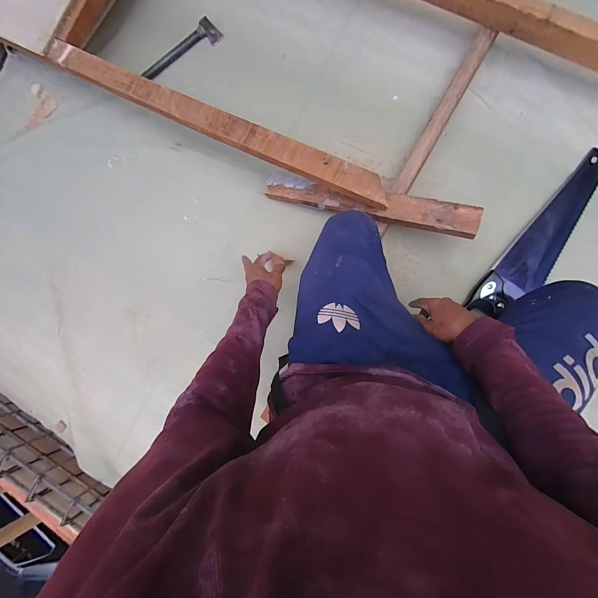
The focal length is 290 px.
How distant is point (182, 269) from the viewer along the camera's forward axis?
2.596 ft

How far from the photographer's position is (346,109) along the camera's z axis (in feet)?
2.48

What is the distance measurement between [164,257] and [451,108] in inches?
31.77

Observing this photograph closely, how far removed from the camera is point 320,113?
76.0 centimetres

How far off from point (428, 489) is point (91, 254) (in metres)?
0.96

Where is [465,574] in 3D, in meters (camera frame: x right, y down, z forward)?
(0.091, 0.150, 0.157)

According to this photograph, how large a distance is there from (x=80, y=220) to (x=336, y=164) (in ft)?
2.45

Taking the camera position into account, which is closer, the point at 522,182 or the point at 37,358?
the point at 522,182

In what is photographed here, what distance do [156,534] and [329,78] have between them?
0.95 metres

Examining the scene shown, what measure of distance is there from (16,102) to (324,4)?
99.0 centimetres

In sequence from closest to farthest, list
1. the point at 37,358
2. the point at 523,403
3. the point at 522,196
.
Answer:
the point at 523,403 < the point at 522,196 < the point at 37,358

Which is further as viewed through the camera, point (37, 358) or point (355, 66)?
point (37, 358)

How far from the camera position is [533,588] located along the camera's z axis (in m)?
0.15

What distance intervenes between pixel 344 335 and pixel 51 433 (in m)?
0.93

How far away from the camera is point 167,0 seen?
0.85 m

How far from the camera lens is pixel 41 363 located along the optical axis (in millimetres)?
854

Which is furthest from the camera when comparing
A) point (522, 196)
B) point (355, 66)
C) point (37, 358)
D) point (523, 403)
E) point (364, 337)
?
point (37, 358)

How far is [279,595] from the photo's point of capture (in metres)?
0.14

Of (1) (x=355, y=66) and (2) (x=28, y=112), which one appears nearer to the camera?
(1) (x=355, y=66)

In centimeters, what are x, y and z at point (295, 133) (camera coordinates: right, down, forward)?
(-0.9, -43.8, 75.9)

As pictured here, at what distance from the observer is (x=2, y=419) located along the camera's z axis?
83.2 centimetres

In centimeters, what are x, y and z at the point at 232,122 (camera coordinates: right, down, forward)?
(-15.2, -40.3, 65.5)

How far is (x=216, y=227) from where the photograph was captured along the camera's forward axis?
78.4 cm
